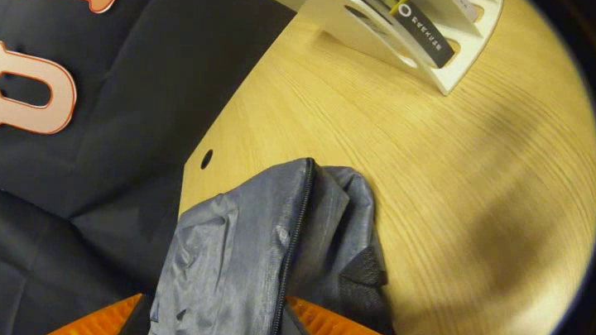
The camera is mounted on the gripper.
The point at (376,254) closer than the point at (401,197)? Write 1 for yes and 0 for no.
1
The point at (157,270) closer than the point at (392,30)? Write 1 for yes and 0 for no.
0
The point at (362,116) closer than the point at (377,262)? Write 1 for yes and 0 for no.
0
Where along the depth axis is the point at (204,114), counting from the camera? Give it in meters. Answer in a sentence.
The depth is 0.702 m.
How far is the point at (376,254) from the point at (401,197)? Give it in meters. Tell me briefly.
~0.064 m
How long would a straight line from the point at (157,270) to the point at (377,262) be? Give it in meters. Tell me briefly.
0.929 m
